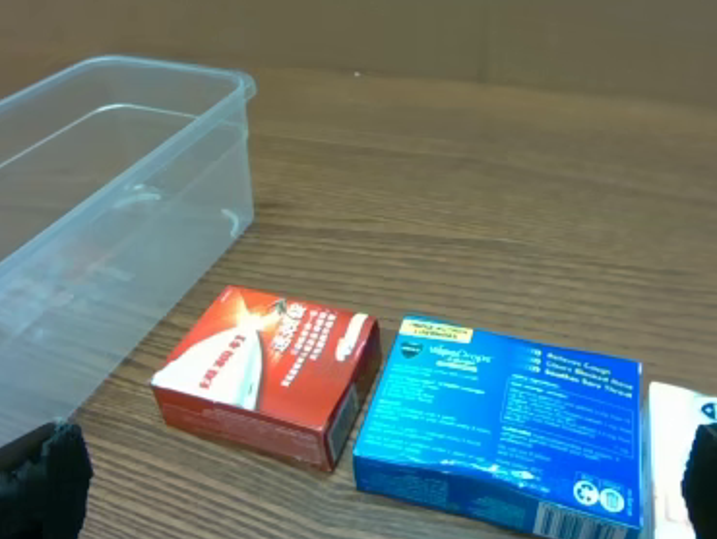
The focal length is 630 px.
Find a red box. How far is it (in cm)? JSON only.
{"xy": [260, 384], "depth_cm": 27.9}
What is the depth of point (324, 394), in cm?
27.5
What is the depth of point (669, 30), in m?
0.535
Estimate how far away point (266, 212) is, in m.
0.442
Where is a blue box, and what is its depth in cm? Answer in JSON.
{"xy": [502, 431], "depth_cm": 25.5}
